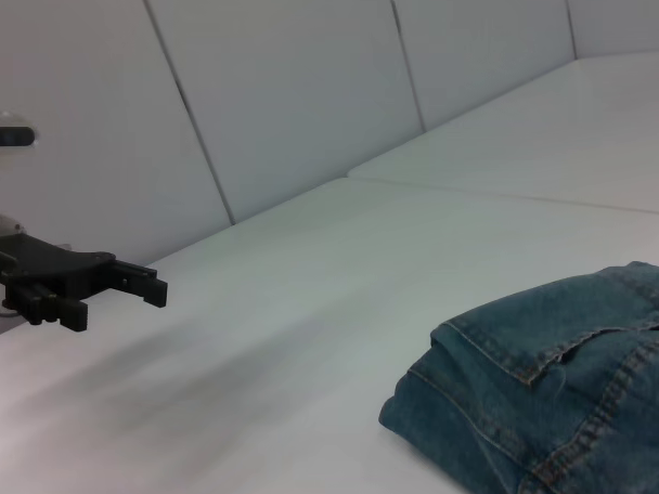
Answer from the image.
How far would I have to move to get from the surface at (408, 404) to the surface at (441, 142) in a straight line, in cm? Leave out the unit.
70.5
Range to the surface at (408, 404), in cm? Leave out the unit.
41.0
How far is the surface at (466, 444) located from the surface at (319, 0), in cm? Leave out the unit.
75.7
distance camera the surface at (466, 444)
(Unit: cm) Leave out the unit.
36.7
Tell me the distance between the surface at (279, 202) and the surface at (404, 455). (Unit: cm) Leave out the unit.
65.1
Would you say the surface at (319, 0) lies more than 45 cm from where the camera is?
yes
